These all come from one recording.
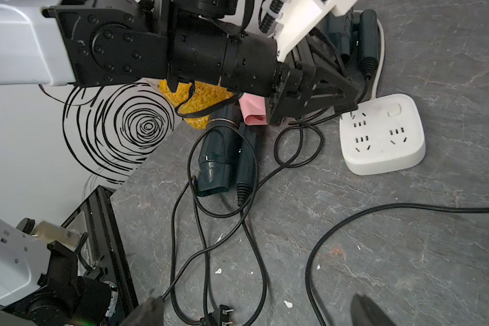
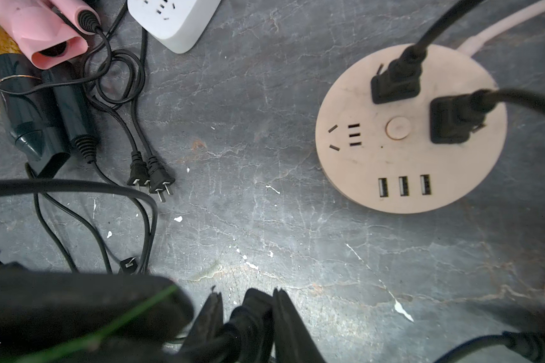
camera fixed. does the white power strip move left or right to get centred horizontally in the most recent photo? right
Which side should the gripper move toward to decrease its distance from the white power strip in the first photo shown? right
